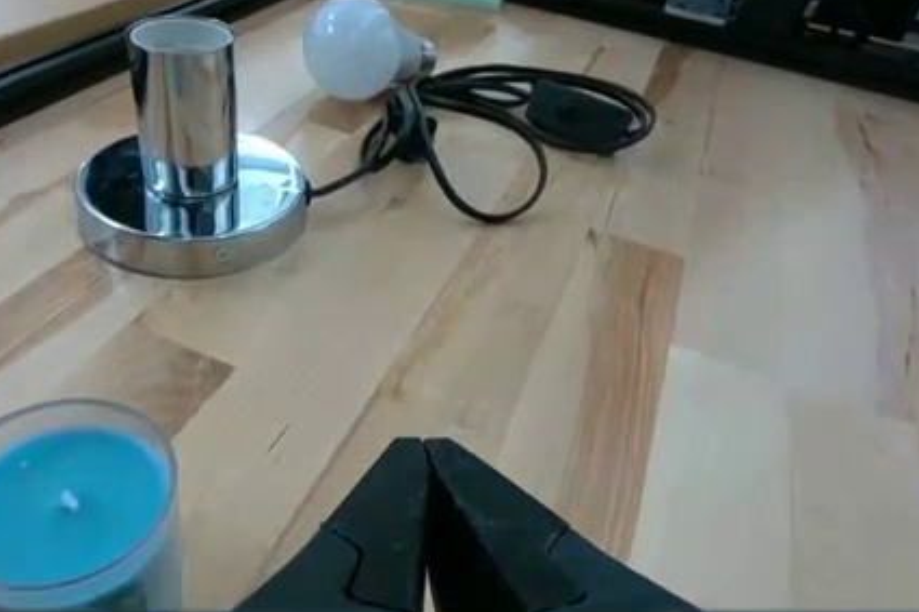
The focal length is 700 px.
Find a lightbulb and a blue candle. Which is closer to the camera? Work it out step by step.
Lightbulb: pixel (366, 55), depth ≈ 39.8 cm
Blue candle: pixel (59, 543), depth ≈ 14.8 cm
Depths: 14.8 < 39.8
Closer to the camera: blue candle
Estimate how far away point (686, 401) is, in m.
0.257
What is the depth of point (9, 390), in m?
0.226
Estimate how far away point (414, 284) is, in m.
0.292
